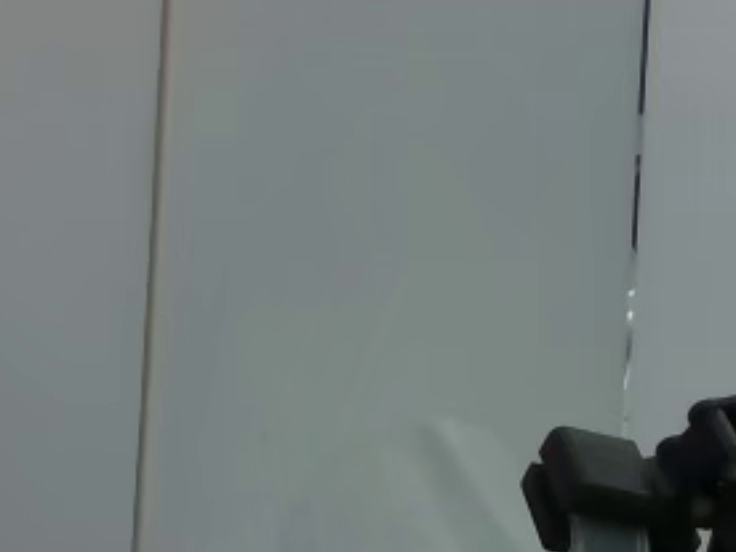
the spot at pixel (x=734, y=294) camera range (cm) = 92
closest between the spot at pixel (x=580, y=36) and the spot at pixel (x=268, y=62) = spot at pixel (x=268, y=62)
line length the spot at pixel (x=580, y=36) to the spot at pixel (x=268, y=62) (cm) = 26
